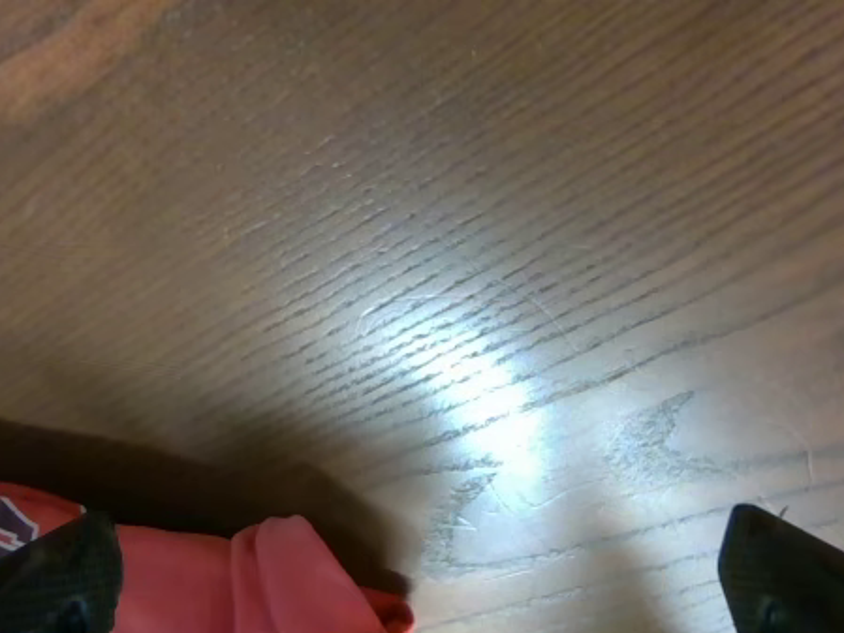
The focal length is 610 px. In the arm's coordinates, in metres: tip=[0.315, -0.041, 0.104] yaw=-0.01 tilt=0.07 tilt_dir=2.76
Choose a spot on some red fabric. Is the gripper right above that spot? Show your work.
Red fabric: pixel (239, 607)
Spot straight below the gripper: (440, 301)
Error right in the image ~ -0.067 m
Error up in the image ~ -0.104 m
Image right, in the arm's axes = (cos(yaw), sin(yaw)) = (cos(-0.01), sin(-0.01)) = (1.000, -0.010)
Image up, in the arm's axes = (-sin(yaw), cos(yaw)) = (0.010, 1.000)
Move = error right * image right + error up * image up = -0.067 * (1.000, -0.010) + (-0.104) * (0.010, 1.000) = (-0.068, -0.103) m
New position = tip + move = (0.315, -0.041) + (-0.068, -0.103) = (0.247, -0.144) m
Distance to move = sqrt((-0.068)**2 + (-0.103)**2) = 0.123 m
Lined up (within 0.02 m)? 0.123 >= 0.02, so no
